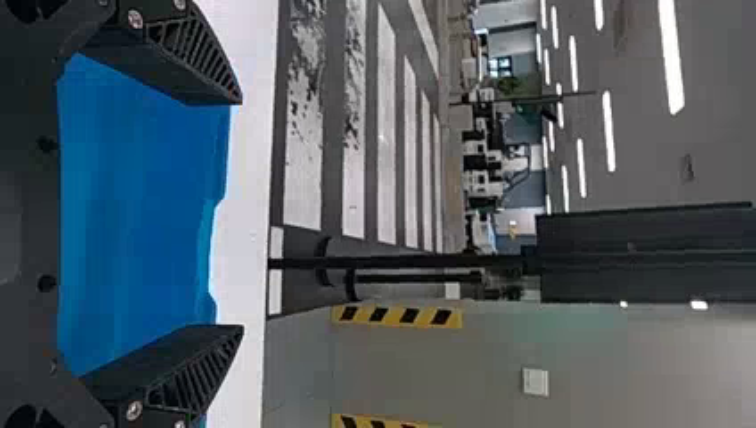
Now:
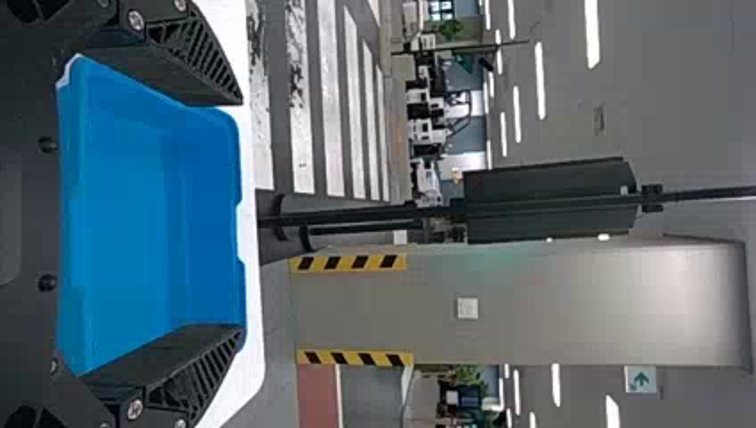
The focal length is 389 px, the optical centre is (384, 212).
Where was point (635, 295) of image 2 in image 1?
out of view
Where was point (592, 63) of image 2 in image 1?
[675, 109]
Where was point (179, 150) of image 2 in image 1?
[135, 114]
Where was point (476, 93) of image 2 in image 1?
[535, 147]
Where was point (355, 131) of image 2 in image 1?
[410, 177]
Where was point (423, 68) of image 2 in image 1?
[481, 120]
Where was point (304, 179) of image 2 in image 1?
[353, 222]
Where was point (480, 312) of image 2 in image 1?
[551, 389]
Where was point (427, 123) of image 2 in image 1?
[483, 175]
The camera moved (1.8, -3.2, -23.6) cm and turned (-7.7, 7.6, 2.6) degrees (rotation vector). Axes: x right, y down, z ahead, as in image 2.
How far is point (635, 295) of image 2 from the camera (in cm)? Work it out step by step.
Same point in image 1: out of view, so can't triangulate
Depth ≈ 224.4 cm
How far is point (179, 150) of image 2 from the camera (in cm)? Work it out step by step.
Same point in image 1: (135, 114)
Lens distortion: small
Corrected for the turn = (135, 114) rotated by (7.7, -7.6, -2.6) degrees = (34, 57)
Parallax in x = 34 - 179 = -145 px
Pixels from centre = 34 - 384 = -350 px
Depth = (focal length · move right - pixels from centre · move ahead) / parallax = (389 · 1.8 - (-350) · (-23.6)) / (-145) = (700.2 - 8260) / (-145) = -7559.8 / (-145) = 52.1 cm
